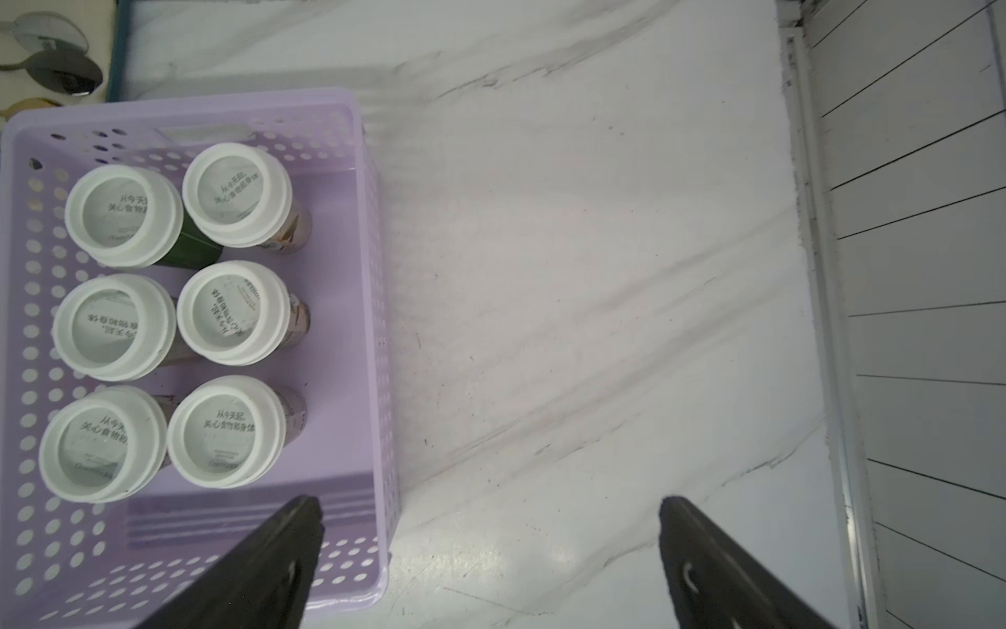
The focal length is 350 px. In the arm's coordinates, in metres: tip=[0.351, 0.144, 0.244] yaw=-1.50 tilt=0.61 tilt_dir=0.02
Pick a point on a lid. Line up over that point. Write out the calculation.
Lid: at (113, 324)
Going straight down, the gripper lands at: (481, 412)
Gap right in the image ≈ -0.270 m
Gap up in the image ≈ 0.063 m
Image right, in the arm's axes = (cos(yaw), sin(yaw)) = (cos(-1.50), sin(-1.50)) = (0.071, -0.997)
Image up, in the arm's axes = (-sin(yaw), cos(yaw)) = (0.997, 0.071)
Move = gap right · image right + gap up · image up = -0.270 · (0.071, -0.997) + 0.063 · (0.997, 0.071) = (0.044, 0.274) m
Goal = tip + move = (0.351, 0.144) + (0.044, 0.274) = (0.395, 0.418) m
Length of the move = √(0.044² + 0.274²) = 0.278 m
Already lined up (within 0.02 m)? 0.278 ≥ 0.02, so no
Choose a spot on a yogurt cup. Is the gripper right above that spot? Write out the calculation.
Yogurt cup: at (242, 206)
Going straight down, the gripper lands at: (481, 412)
Gap right in the image ≈ -0.181 m
Gap up in the image ≈ 0.146 m
Image right, in the arm's axes = (cos(yaw), sin(yaw)) = (cos(-1.50), sin(-1.50)) = (0.071, -0.997)
Image up, in the arm's axes = (-sin(yaw), cos(yaw)) = (0.997, 0.071)
Move = gap right · image right + gap up · image up = -0.181 · (0.071, -0.997) + 0.146 · (0.997, 0.071) = (0.133, 0.191) m
Goal = tip + move = (0.351, 0.144) + (0.133, 0.191) = (0.484, 0.335) m
Length of the move = √(0.133² + 0.191²) = 0.233 m
Lined up (within 0.02 m)? 0.233 ≥ 0.02, so no
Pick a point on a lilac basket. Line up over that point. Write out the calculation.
Lilac basket: at (92, 564)
Going straight down, the gripper lands at: (481, 412)
Gap right in the image ≈ -0.301 m
Gap up in the image ≈ -0.108 m
Image right, in the arm's axes = (cos(yaw), sin(yaw)) = (cos(-1.50), sin(-1.50)) = (0.071, -0.997)
Image up, in the arm's axes = (-sin(yaw), cos(yaw)) = (0.997, 0.071)
Move = gap right · image right + gap up · image up = -0.301 · (0.071, -0.997) + (-0.108) · (0.997, 0.071) = (-0.129, 0.292) m
Goal = tip + move = (0.351, 0.144) + (-0.129, 0.292) = (0.222, 0.436) m
Length of the move = √((-0.129)² + 0.292²) = 0.319 m
Already lined up (within 0.02 m)? 0.319 ≥ 0.02, so no
